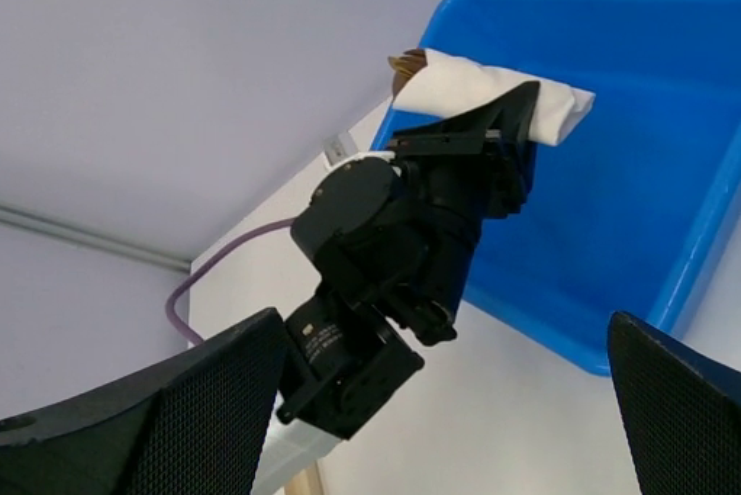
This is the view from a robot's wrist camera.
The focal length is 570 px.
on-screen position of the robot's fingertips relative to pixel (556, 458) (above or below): above
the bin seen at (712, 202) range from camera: 0.376 meters
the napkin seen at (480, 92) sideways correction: right 0.023 meters
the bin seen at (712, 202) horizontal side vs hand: right
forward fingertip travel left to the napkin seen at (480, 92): 0.315 meters
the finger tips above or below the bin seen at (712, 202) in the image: below
